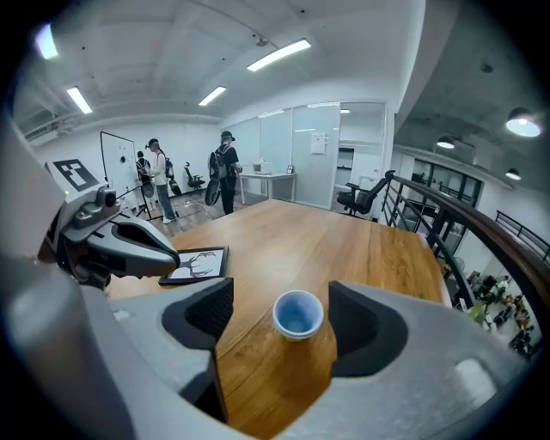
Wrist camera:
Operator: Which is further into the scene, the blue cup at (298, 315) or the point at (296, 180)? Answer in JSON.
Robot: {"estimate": "point at (296, 180)"}
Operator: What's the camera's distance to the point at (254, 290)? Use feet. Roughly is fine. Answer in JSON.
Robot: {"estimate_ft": 1}
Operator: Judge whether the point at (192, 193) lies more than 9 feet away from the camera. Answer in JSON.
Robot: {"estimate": true}
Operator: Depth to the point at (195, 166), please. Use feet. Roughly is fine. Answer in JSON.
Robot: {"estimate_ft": 14}
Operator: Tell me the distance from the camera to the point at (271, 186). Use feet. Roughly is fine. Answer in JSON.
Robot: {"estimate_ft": 9}
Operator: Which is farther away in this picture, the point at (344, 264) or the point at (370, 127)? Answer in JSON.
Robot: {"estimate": "point at (370, 127)"}
